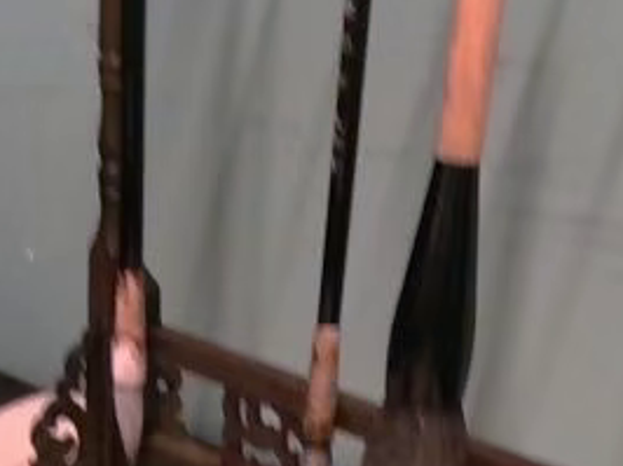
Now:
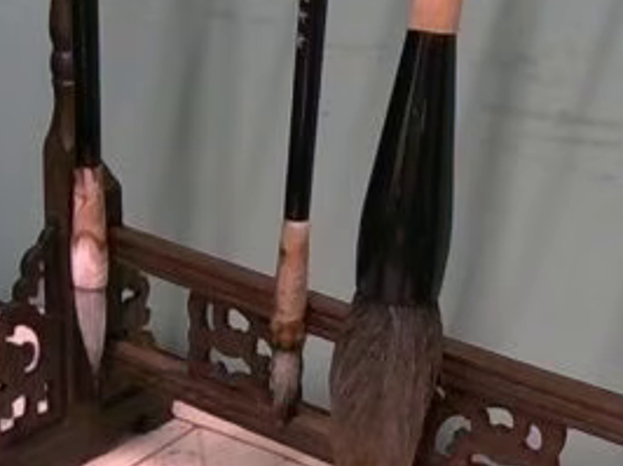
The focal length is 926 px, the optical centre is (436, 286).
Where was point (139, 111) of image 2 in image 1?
[174, 209]
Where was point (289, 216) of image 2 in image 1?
[321, 322]
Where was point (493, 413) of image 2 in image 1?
out of view
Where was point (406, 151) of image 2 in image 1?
[433, 268]
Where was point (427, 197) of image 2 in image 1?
[453, 311]
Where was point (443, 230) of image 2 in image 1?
[468, 340]
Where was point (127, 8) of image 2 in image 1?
[165, 113]
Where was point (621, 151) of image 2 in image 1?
out of view
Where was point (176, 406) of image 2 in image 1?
out of view
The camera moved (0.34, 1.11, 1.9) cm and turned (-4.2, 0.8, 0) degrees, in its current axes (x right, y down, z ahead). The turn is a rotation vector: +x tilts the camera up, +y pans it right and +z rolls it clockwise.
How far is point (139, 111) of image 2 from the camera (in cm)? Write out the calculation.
In image 1: (174, 209)
Lens distortion: small
Corrected for the turn = (174, 209) rotated by (4.2, -0.8, 0) degrees = (158, 140)
Shift in y = 140 − 111 = 29 px
Pixels from centre = 140 − 286 = -146 px
Depth = (focal length × move down − pixels from centre × move ahead) ÷ shift = (926 × 1.11 − (-146) × 1.9) ÷ 29 = (1027.86 − (-277.4)) ÷ 29 = 1305.26 ÷ 29 = 45.0 cm
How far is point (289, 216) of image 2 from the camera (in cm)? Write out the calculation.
In image 1: (321, 322)
Lens distortion: small
Corrected for the turn = (321, 322) rotated by (4.2, -0.8, 0) degrees = (308, 254)
Shift in y = 254 − 216 = 38 px
Pixels from centre = 254 − 286 = -32 px
Depth = (focal length × move down − pixels from centre × move ahead) ÷ shift = (926 × 1.11 − (-32) × 1.9) ÷ 38 = (1027.86 − (-60.8)) ÷ 38 = 1088.66 ÷ 38 = 28.6 cm
